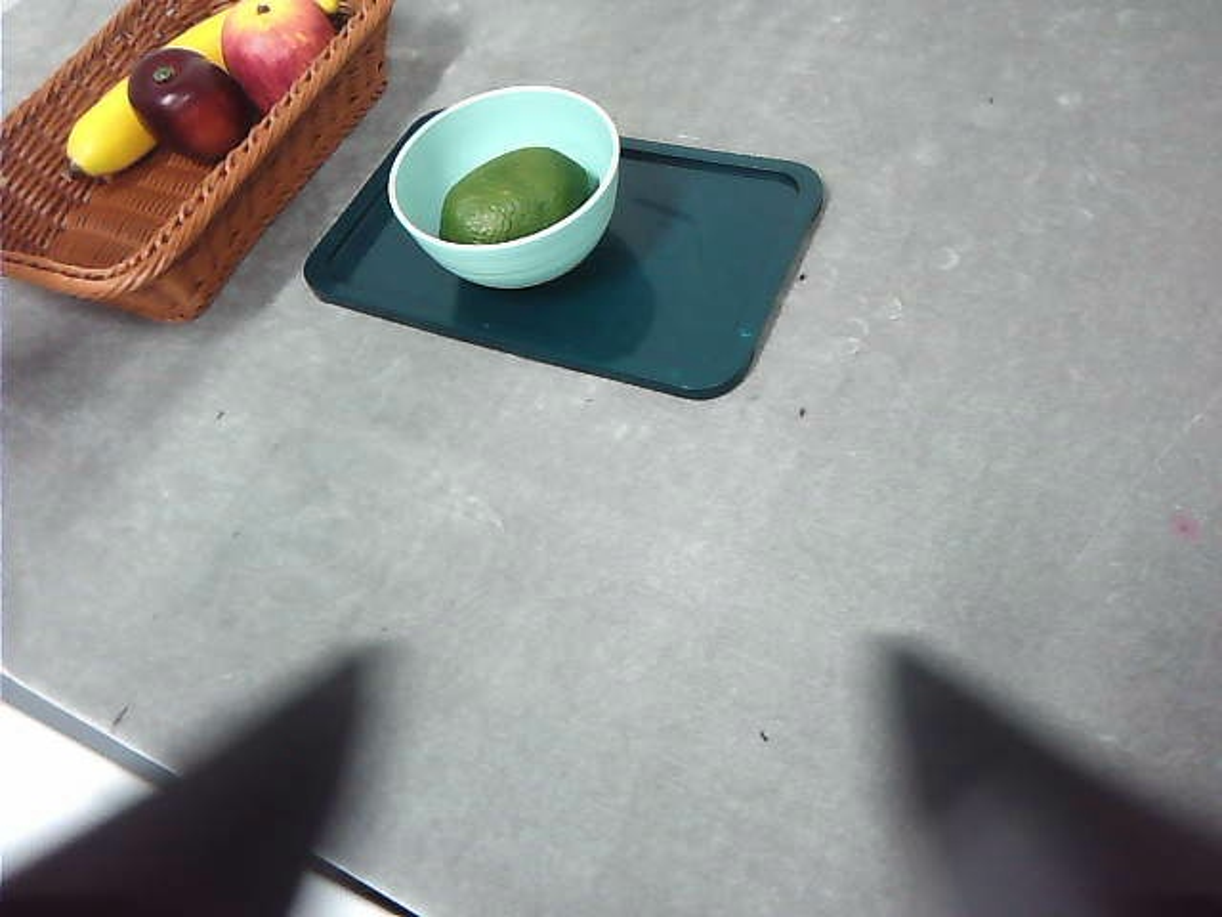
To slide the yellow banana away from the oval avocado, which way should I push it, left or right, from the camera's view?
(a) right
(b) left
b
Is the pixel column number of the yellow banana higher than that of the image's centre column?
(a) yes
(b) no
b
